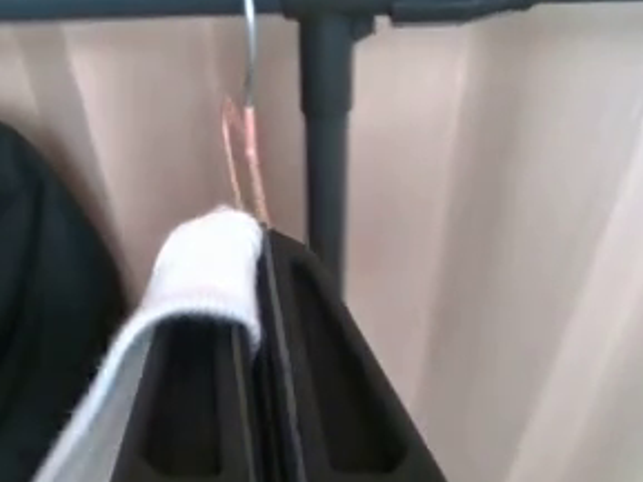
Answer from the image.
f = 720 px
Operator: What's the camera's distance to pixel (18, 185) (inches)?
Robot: 21.7 inches
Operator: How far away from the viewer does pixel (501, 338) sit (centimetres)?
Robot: 85.3 centimetres
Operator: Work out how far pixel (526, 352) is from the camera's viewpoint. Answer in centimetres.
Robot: 84.7 centimetres
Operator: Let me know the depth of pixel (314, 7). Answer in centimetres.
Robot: 29.1 centimetres
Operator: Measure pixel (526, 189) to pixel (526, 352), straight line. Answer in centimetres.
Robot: 21.8 centimetres
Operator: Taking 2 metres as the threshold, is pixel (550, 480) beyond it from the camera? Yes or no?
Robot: no
